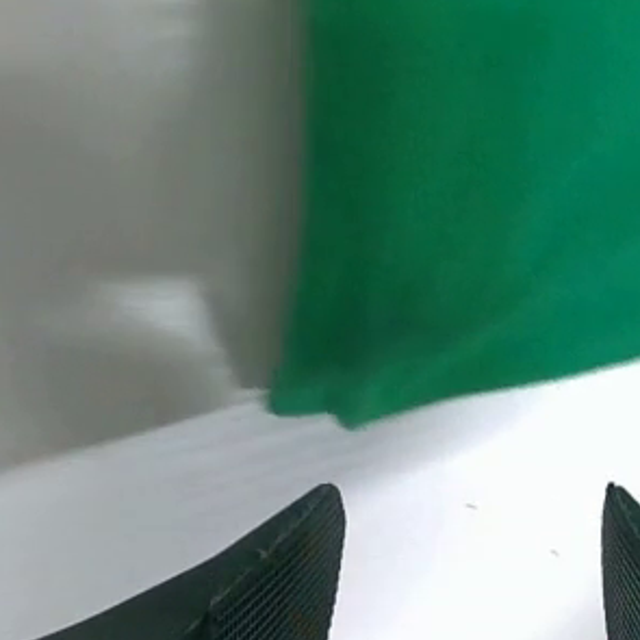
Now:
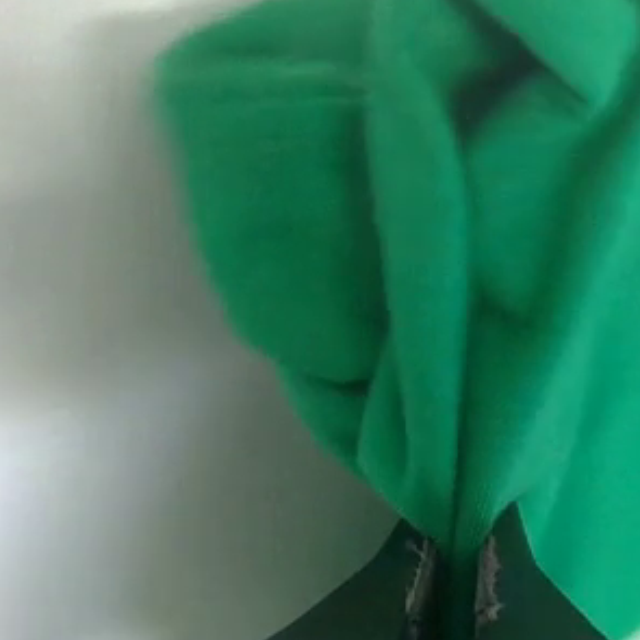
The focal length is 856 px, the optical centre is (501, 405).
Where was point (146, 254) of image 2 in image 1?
out of view
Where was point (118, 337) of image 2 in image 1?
out of view
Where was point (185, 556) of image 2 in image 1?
out of view
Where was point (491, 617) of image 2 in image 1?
on the gripper
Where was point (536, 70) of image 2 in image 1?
out of view
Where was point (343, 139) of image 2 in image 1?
out of view
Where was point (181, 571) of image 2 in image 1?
out of view
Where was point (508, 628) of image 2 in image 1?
on the gripper
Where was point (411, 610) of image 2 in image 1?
on the gripper
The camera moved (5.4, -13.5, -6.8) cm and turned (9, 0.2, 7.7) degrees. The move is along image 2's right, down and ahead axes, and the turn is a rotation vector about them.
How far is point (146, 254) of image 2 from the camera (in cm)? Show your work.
In image 1: out of view, so can't triangulate
Depth by eye ≈ 15.4 cm
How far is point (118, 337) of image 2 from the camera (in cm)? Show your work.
In image 1: out of view, so can't triangulate
Depth by eye ≈ 15.6 cm
